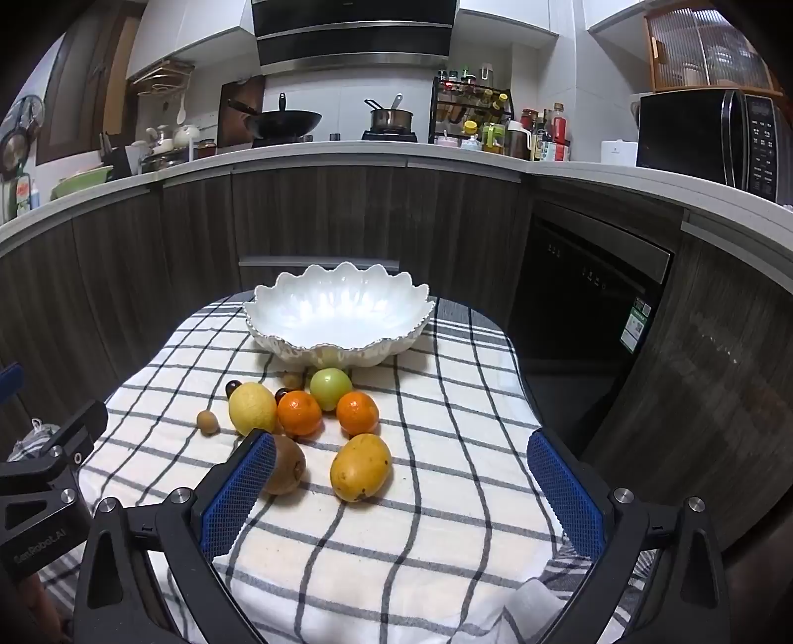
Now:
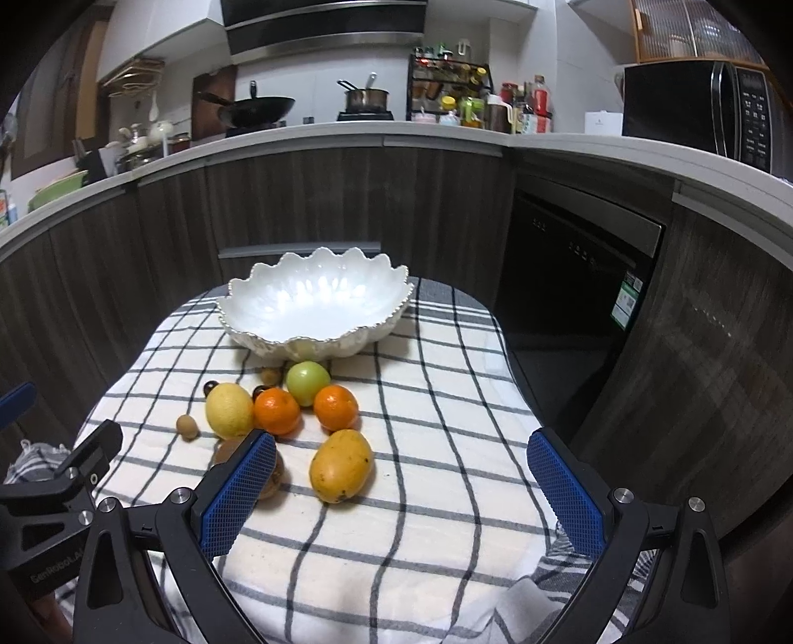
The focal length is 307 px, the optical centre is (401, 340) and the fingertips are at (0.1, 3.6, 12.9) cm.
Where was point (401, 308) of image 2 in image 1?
[422, 324]
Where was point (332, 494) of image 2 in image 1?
[352, 492]
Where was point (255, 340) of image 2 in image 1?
[282, 344]
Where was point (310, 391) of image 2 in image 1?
[333, 396]
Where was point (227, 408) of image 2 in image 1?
[251, 406]
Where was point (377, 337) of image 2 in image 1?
[398, 350]
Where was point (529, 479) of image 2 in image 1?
[537, 488]
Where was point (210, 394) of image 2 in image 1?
[234, 392]
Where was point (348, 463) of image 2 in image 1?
[368, 464]
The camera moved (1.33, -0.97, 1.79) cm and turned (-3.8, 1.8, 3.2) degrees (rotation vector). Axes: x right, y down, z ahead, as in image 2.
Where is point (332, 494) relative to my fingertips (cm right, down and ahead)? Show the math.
Same point in image 1: (352, 492)
Lens distortion: too large to triangulate
Depth ~ 21.1 cm
Right of the camera ~ -5.3 cm
Down from the camera ~ 11.9 cm
From the fingertips = (right, down, depth) - fingertips = (-5.3, 11.9, 21.1) - (0.1, 3.6, 12.9) = (-5.4, 8.3, 8.2) cm
Between the fingers? no
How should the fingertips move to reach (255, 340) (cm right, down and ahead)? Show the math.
Same point in image 1: (282, 344)
Lens distortion: too large to triangulate
Depth ~ 31.0 cm
Right of the camera ~ -16.1 cm
Down from the camera ~ -0.1 cm
From the fingertips = (right, down, depth) - fingertips = (-16.1, -0.1, 31.0) - (0.1, 3.6, 12.9) = (-16.2, -3.7, 18.1) cm
Between the fingers? no
